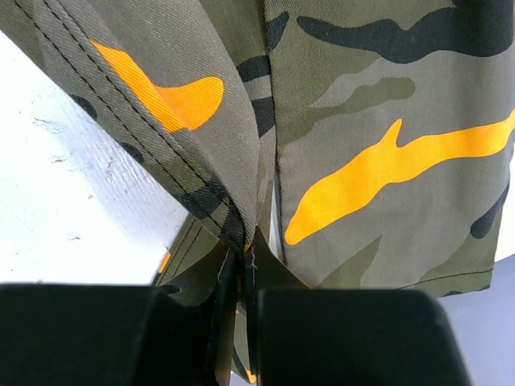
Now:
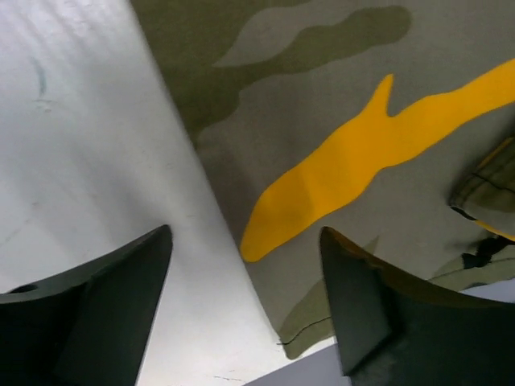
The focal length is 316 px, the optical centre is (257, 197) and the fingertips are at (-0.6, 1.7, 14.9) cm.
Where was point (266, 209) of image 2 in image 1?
[307, 204]
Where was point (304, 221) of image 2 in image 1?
[330, 217]
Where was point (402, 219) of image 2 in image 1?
[400, 225]
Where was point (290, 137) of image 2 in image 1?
[333, 153]
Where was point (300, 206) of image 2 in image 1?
[330, 205]
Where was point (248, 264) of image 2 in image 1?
[288, 246]
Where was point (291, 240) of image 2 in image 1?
[319, 231]
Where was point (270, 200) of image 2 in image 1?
[311, 197]
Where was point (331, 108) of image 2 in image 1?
[363, 136]
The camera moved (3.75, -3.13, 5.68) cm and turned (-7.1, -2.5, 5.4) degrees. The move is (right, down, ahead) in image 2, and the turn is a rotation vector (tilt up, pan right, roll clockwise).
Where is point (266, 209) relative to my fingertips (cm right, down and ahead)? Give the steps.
Match in image 1: (307, 204)
Lens distortion: small
With the camera's turn undone = (307, 204) rotated by (7.1, 2.5, -5.4) degrees = (320, 159)
Disparity in x = 320 - 266 = 54 px
Pixels from centre = 320 - 257 = 63 px
Depth = (focal length * move right - pixels from centre * move ahead) / disparity = (316 * 3.75 - 63 * 5.68) / 54 = (1185 - 357.84) / 54 = 827.16 / 54 = 15.3 cm
Right of the camera = (x - centre x) * depth / focal length = (266 - 257) * 15.3 / 316 = 0.4 cm
Down from the camera = (y - centre y) * depth / focal length = (209 - 197) * 15.3 / 316 = 0.6 cm
From the fingertips = (right, down, depth) - fingertips = (0.4, 0.6, 15.3) - (-0.6, 1.7, 14.9) = (1.0, -1.1, 0.4) cm
Would the fingertips close on that exact spot? maybe
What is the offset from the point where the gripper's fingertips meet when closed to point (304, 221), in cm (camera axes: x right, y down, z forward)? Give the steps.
Match in image 1: (330, 217)
Lens distortion: small
With the camera's turn undone = (330, 217) rotated by (7.1, 2.5, -5.4) degrees = (345, 170)
Disparity in y = 170 - 221 = -51 px
Pixels from centre = 170 - 197 = -27 px
Depth = (focal length * move down - pixels from centre * move ahead) / disparity = (316 * (-3.13) - (-27) * 5.68) / (-51) = (-989.08 - (-153.36)) / (-51) = -835.72 / (-51) = 16.4 cm
Right of the camera = (x - centre x) * depth / focal length = (304 - 257) * 16.4 / 316 = 2.4 cm
Down from the camera = (y - centre y) * depth / focal length = (221 - 197) * 16.4 / 316 = 1.2 cm
From the fingertips = (right, down, depth) - fingertips = (2.4, 1.2, 16.4) - (-0.6, 1.7, 14.9) = (3.0, -0.5, 1.5) cm
Would the fingertips close on that exact spot? maybe
